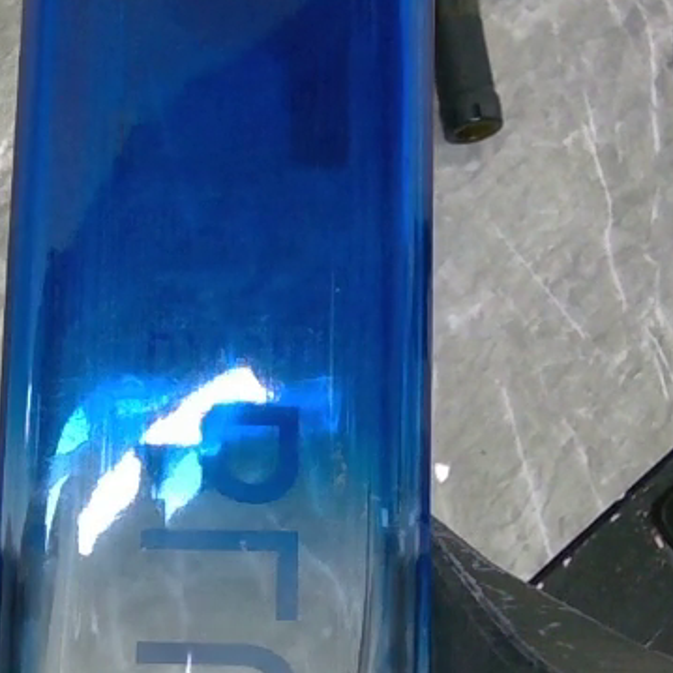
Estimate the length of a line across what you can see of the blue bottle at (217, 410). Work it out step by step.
Actual span ≈ 5.6 cm
Opposite edges: (3, 406), (427, 414)
Span in pixels = √((427 − 3)² + (414 − 406)²) = 424 px
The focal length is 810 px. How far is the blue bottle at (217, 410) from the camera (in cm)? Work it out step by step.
Distance = focal length × actual span ÷ span in pixels = 810 × 5.6 ÷ 424 = 10.7 cm
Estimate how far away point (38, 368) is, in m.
0.106
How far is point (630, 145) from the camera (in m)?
0.476
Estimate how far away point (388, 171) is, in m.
0.110
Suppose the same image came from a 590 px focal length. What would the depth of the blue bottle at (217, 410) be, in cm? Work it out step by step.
Distance = focal length × actual span ÷ span in pixels = 590 × 5.6 ÷ 424 = 7.8 cm
